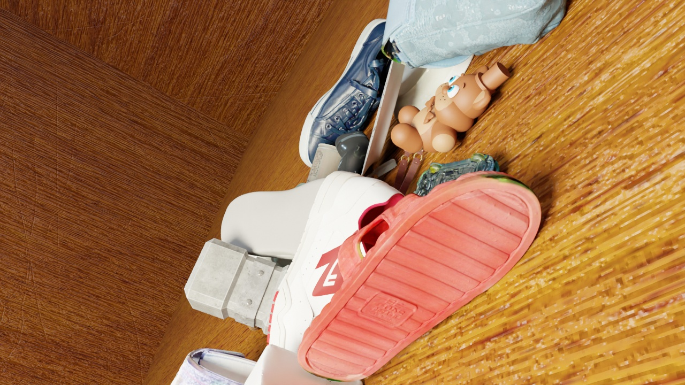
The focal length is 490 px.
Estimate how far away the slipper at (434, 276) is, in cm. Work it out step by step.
Edge pixels: (298, 360), (531, 190)
Actual size across the view: about 23.4 cm
Apparent size = sqrt((531 - 298)^2 + (360 - 190)^2) = 288 px
Depth = focal length * actual size / apparent size = 490 * 23.4 / 288 = 39.8 cm
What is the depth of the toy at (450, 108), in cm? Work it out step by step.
Edge pixels: (392, 142), (509, 73)
Actual size across the view: about 14.3 cm
Apparent size = sqrt((509 - 392)^2 + (142 - 73)^2) = 136 px
Depth = focal length * actual size / apparent size = 490 * 14.3 / 136 = 51.5 cm
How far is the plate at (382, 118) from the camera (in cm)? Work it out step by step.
Edge pixels: (396, 62), (365, 172)
Actual size across the view: about 15.0 cm
Apparent size = sqrt((396 - 365)^2 + (172 - 62)^2) = 114 px
Depth = focal length * actual size / apparent size = 490 * 15.0 / 114 = 64.5 cm
